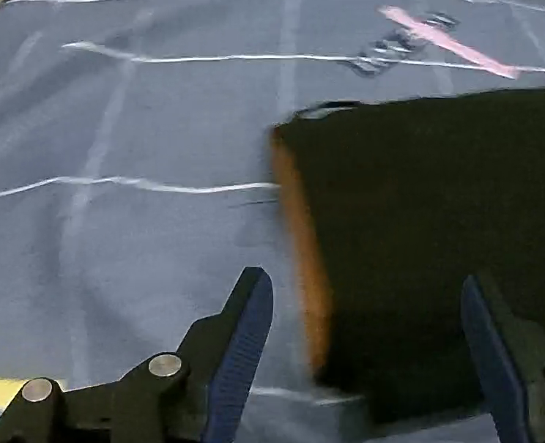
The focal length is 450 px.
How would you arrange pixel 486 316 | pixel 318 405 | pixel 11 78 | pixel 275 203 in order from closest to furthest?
1. pixel 486 316
2. pixel 318 405
3. pixel 275 203
4. pixel 11 78

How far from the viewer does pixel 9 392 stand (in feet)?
0.632

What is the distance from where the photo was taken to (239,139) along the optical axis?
285 millimetres

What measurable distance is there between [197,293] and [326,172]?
9.7 cm

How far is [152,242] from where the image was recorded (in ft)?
0.797

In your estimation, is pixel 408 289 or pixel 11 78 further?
pixel 11 78

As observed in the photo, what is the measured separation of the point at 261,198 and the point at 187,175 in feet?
0.159

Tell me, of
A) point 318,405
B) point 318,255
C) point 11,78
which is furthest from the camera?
point 11,78

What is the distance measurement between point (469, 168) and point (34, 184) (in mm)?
270

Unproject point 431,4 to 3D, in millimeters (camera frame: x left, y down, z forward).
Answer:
(-152, -214, 388)

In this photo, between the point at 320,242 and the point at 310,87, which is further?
the point at 310,87

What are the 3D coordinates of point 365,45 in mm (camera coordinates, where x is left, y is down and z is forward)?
(-74, -145, 345)

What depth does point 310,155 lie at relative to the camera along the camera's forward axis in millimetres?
256

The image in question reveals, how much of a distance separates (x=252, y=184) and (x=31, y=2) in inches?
12.87

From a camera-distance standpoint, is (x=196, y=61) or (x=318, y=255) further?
(x=196, y=61)

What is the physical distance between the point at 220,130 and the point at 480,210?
16.9 centimetres

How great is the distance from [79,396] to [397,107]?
25.3 cm

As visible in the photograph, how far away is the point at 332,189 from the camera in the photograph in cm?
24.5

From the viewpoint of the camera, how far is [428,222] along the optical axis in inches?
9.24

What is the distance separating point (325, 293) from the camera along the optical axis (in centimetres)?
21.5

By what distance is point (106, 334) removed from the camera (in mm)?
214

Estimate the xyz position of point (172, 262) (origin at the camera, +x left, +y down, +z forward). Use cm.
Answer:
(5.4, 2.3, 23.7)

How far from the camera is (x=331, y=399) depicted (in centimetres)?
20.1
